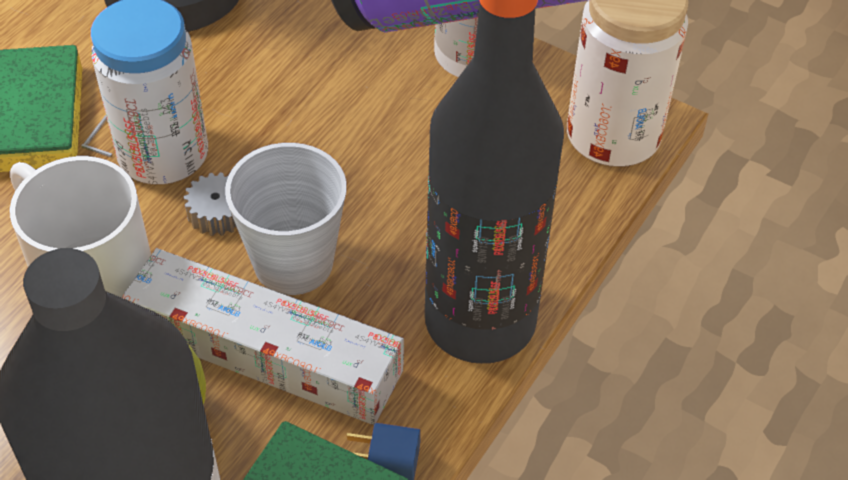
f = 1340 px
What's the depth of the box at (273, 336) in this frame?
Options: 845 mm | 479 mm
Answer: 845 mm
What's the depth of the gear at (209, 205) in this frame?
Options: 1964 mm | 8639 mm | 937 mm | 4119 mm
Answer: 937 mm
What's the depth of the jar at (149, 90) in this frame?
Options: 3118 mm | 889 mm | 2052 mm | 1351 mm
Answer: 889 mm
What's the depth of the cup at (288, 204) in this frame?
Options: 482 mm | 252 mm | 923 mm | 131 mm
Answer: 923 mm
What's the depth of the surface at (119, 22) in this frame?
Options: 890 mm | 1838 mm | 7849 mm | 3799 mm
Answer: 890 mm
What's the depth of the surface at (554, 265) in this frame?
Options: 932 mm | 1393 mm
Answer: 932 mm
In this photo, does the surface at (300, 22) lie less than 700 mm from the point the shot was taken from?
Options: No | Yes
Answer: No
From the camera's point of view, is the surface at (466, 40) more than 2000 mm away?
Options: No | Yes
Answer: No
